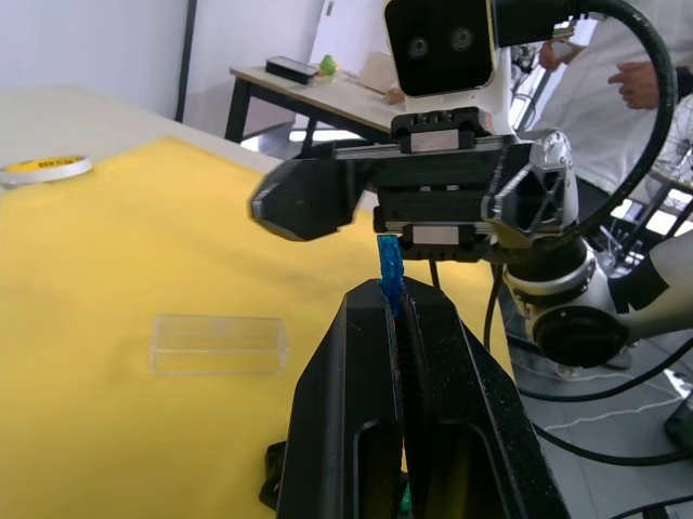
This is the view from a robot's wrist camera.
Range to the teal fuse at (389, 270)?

Maybe 9.0cm.

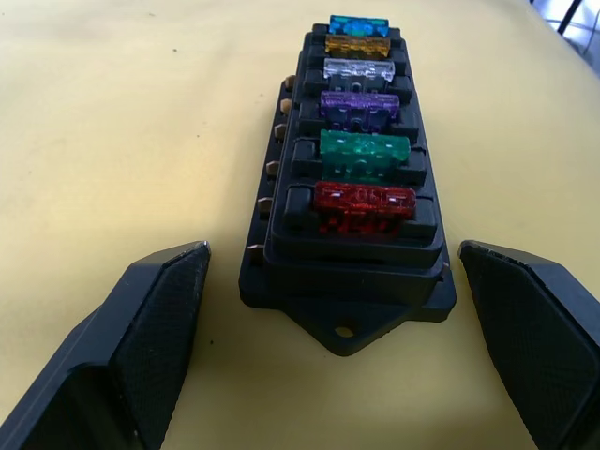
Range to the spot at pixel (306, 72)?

Maybe 12.2cm.

